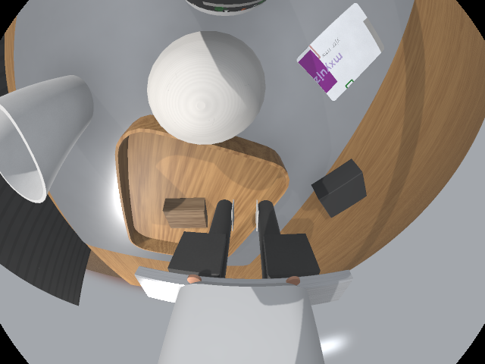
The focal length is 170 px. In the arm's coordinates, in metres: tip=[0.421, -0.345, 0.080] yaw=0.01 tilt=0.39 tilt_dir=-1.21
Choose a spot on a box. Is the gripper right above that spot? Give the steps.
Box: pixel (340, 188)
Going straight down, the gripper lands at: (237, 158)
Offset right in the picture: about 0.116 m
Offset up in the picture: about -0.032 m
Picture right, in the arm's axes = (cos(yaw), sin(yaw)) = (cos(0.01), sin(0.01)) = (1.000, 0.010)
Picture up, in the arm's axes = (-sin(yaw), cos(yaw)) = (-0.010, 1.000)
Move = offset right * picture right + offset up * picture up = 0.116 * (1.000, 0.010) + (-0.032) * (-0.010, 1.000) = (0.116, -0.031) m
Target = tip + move = (0.421, -0.345) + (0.116, -0.031) = (0.537, -0.376) m
Distance to move = sqrt(0.116^2 + (-0.031)^2) = 0.120 m
Lined up (within 0.02 m)? 0.120 >= 0.02, so no
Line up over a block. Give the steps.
Block: pixel (186, 212)
Going straight down, the gripper lands at: (237, 158)
Offset right in the picture: about -0.060 m
Offset up in the picture: about -0.050 m
Picture right, in the arm's axes = (cos(yaw), sin(yaw)) = (cos(0.01), sin(0.01)) = (1.000, 0.010)
Picture up, in the arm's axes = (-sin(yaw), cos(yaw)) = (-0.010, 1.000)
Move = offset right * picture right + offset up * picture up = -0.060 * (1.000, 0.010) + (-0.050) * (-0.010, 1.000) = (-0.059, -0.051) m
Target = tip + move = (0.421, -0.345) + (-0.059, -0.051) = (0.362, -0.396) m
Distance to move = sqrt((-0.059)^2 + (-0.051)^2) = 0.078 m
Lined up before moving (within 0.02 m)? 0.078 >= 0.02, so no
